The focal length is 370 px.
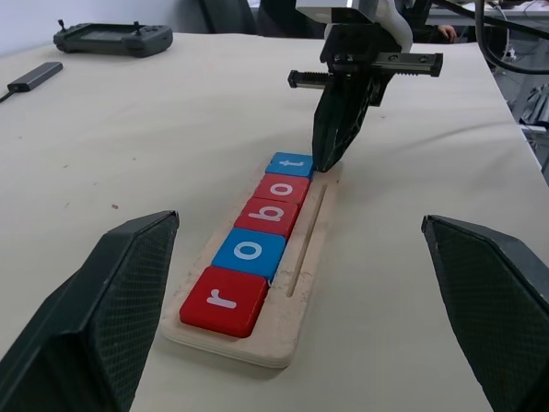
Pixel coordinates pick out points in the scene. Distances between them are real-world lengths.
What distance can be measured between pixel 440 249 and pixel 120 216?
0.212 meters

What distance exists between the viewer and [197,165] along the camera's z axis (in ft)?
0.981

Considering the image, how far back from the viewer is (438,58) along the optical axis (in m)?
0.235

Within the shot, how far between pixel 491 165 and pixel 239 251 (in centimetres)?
22.8

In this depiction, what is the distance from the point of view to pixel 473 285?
3.10 inches

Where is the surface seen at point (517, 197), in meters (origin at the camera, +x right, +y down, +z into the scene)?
(0.174, -0.006, 0.256)

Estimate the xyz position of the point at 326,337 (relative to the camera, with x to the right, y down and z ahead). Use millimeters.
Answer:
(24, 61, 168)

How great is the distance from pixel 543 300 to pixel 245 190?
203mm

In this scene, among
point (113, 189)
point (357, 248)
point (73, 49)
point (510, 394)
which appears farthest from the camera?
point (73, 49)

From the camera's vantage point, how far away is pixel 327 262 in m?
0.208

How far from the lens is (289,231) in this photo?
8.17 inches

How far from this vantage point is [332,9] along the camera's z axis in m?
0.229

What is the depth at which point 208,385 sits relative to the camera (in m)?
0.151

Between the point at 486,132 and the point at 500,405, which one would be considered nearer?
the point at 500,405

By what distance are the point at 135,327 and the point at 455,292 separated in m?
0.072

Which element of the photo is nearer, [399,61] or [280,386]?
[280,386]

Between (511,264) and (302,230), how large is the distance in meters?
0.150

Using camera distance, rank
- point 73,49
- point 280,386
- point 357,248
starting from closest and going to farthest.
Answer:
point 280,386 < point 357,248 < point 73,49

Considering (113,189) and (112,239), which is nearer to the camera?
(112,239)

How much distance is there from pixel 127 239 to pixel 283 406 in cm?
10.6

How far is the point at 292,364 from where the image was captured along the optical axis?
158 mm

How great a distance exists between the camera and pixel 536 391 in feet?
0.198

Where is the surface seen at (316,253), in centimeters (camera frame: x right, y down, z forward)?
(2.3, 2.6, 20.0)
